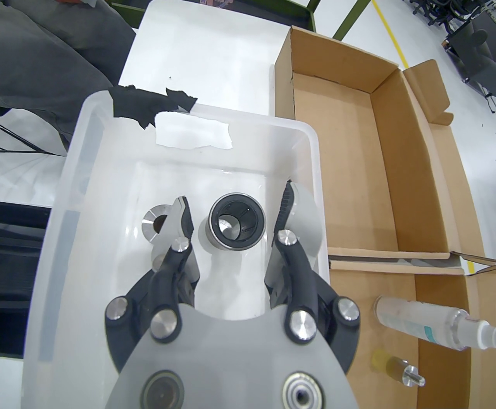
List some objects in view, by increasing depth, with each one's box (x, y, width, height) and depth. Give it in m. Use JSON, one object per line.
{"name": "black tape", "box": [108, 85, 89, 44], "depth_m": 0.150}
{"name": "metal cylinder", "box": [206, 193, 59, 58], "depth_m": 0.156}
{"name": "metal ring", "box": [141, 204, 31, 40], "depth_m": 0.167}
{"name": "clear plastic bin", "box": [22, 91, 302, 318], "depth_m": 0.179}
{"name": "cardboard box", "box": [275, 27, 221, 243], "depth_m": 0.287}

